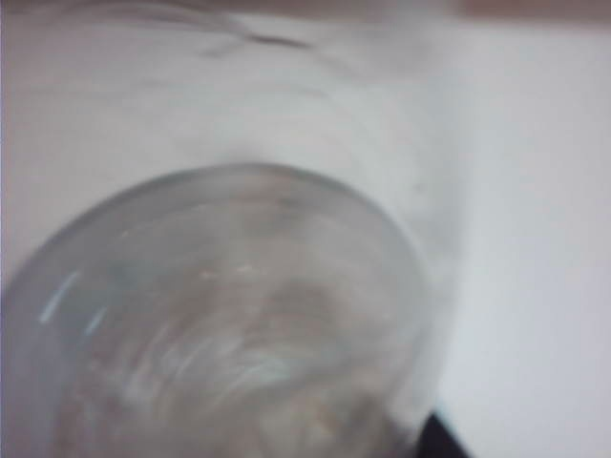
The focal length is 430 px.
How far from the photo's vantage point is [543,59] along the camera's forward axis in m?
0.337

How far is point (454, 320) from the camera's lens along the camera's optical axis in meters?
0.195

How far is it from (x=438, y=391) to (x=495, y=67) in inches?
10.51

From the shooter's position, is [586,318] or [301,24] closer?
[586,318]

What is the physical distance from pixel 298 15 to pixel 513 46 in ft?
0.711

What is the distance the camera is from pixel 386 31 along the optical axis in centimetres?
40.5

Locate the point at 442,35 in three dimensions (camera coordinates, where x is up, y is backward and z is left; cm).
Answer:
(16.9, -38.5, -11.6)

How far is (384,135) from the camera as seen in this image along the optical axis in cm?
29.8

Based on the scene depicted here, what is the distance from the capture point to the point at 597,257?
20.9cm

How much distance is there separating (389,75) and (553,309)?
227mm

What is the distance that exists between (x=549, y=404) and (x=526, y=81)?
0.241 metres

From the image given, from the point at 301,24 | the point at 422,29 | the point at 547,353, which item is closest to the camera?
the point at 547,353

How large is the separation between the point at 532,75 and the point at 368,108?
124 mm

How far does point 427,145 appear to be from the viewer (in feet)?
0.929

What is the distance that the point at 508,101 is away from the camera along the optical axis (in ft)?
1.000

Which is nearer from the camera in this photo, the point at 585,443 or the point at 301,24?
the point at 585,443

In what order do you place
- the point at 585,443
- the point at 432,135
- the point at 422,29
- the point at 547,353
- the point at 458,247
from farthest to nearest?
the point at 422,29 → the point at 432,135 → the point at 458,247 → the point at 547,353 → the point at 585,443

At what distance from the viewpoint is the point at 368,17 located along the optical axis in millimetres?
432

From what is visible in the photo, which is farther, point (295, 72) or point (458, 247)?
point (295, 72)

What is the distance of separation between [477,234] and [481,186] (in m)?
0.038

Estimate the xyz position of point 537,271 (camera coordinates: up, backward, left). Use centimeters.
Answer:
(-2.1, -20.7, -10.8)

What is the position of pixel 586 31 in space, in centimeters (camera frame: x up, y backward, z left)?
(16.4, -36.1, -23.0)

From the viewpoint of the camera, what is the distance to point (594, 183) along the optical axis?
0.241m
